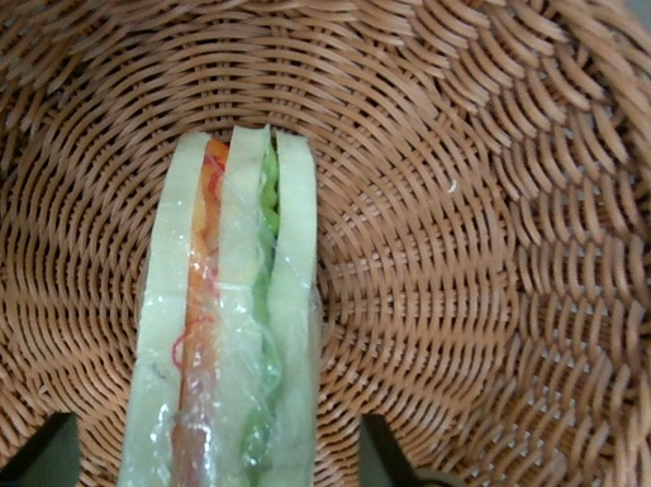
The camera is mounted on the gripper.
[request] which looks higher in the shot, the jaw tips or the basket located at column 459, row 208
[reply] the basket located at column 459, row 208
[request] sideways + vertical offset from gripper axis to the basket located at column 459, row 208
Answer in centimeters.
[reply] right by 8.8 cm, up by 6.9 cm
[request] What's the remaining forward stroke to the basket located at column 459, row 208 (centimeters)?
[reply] 3.3 cm
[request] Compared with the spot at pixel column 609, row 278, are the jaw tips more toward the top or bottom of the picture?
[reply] bottom
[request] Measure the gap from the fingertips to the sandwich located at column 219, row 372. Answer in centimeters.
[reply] 4.5 cm
